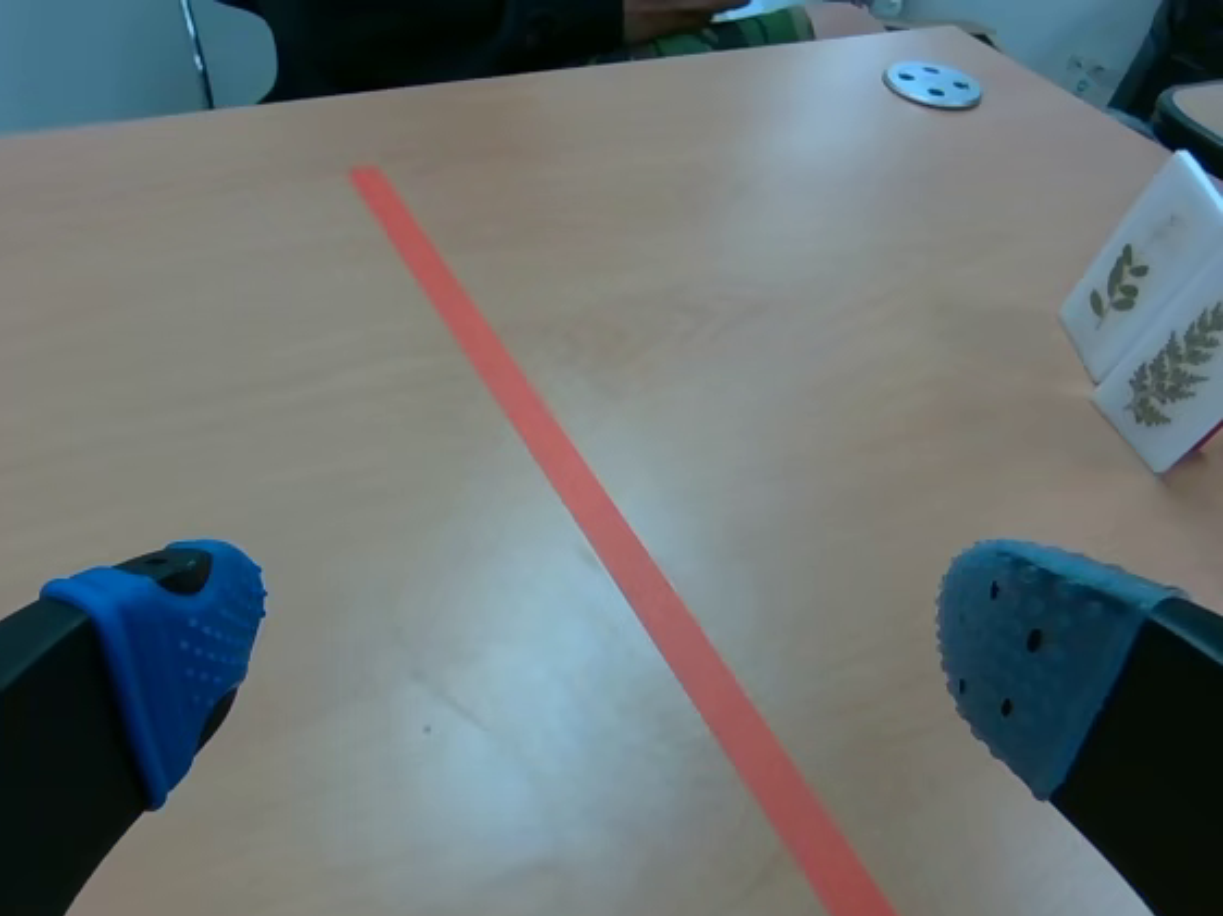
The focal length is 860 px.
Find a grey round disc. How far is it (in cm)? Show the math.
Position in the image: (930, 81)
Edge pixels: (883, 77), (980, 93)
Size in pixels = sqrt((980 - 883)**2 + (93 - 77)**2) = 98 px
Physical size ~ 6.7 cm
Distance = focal length * physical size / size in pixels = 860 * 6.7 / 98 = 58.8 cm
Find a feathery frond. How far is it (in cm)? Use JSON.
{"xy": [1176, 377], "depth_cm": 37.6}
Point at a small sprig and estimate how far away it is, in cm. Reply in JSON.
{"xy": [1130, 279], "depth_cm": 40.5}
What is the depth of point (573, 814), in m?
0.268
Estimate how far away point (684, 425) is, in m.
0.375
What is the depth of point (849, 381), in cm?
40.3
